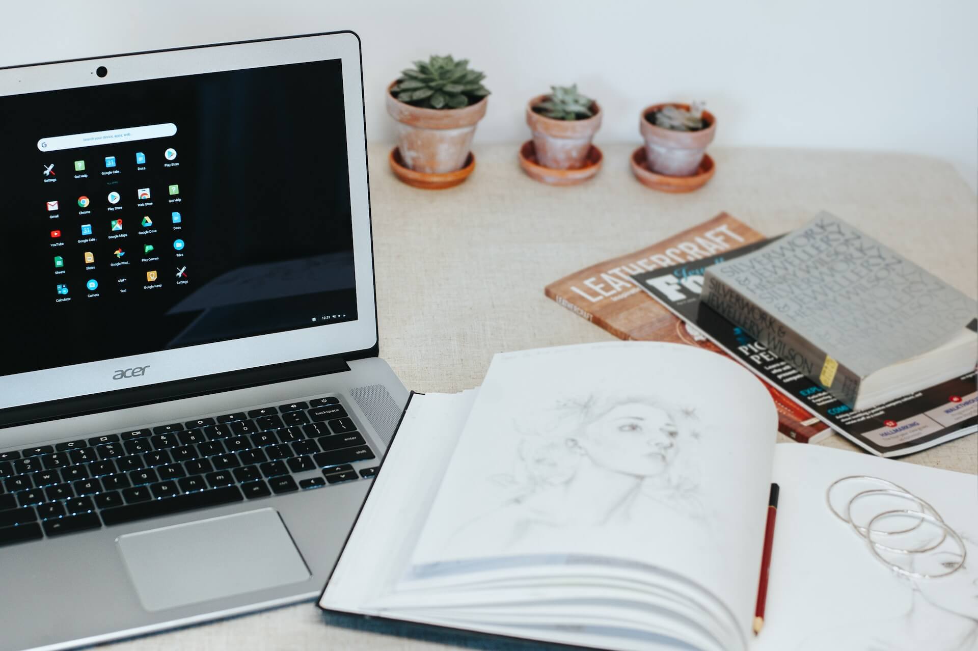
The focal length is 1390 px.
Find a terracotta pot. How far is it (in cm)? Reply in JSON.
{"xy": [434, 134], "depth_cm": 123.7}
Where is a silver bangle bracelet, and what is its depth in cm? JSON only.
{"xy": [902, 531], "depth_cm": 86.5}
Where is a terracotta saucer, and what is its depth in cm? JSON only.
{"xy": [429, 178], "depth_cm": 126.3}
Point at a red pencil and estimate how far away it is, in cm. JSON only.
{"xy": [766, 558], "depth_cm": 83.7}
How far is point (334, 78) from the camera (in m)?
0.946
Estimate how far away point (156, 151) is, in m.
0.916
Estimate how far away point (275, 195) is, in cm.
95.4
